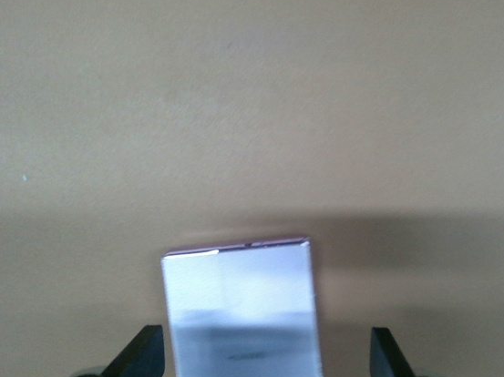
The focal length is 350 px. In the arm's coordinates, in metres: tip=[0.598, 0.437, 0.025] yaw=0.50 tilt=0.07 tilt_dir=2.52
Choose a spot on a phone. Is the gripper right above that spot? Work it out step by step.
Phone: pixel (241, 301)
Going straight down, the gripper lands at: (272, 328)
Gap right in the picture ≈ -0.014 m
Gap up in the picture ≈ 0.013 m
Picture right, in the arm's axes = (cos(yaw), sin(yaw)) = (cos(0.50), sin(0.50)) = (0.878, 0.479)
Picture up, in the arm's axes = (-sin(yaw), cos(yaw)) = (-0.479, 0.878)
Move = gap right × picture right + gap up × picture up = -0.014 × (0.878, 0.479) + 0.013 × (-0.479, 0.878) = (-0.019, 0.005) m
Target = tip + move = (0.598, 0.437) + (-0.019, 0.005) = (0.579, 0.442) m
Length of the move = √((-0.019)² + 0.005²) = 0.01965 m
Lined up (within 0.02 m)? 0.01965 < 0.02, so yes
